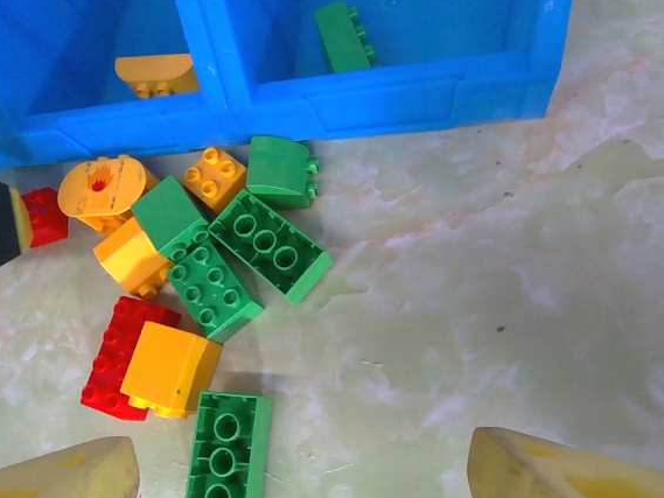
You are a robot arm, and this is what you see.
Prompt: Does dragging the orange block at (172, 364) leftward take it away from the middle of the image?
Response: yes

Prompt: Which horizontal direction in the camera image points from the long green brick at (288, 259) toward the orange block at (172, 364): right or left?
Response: left

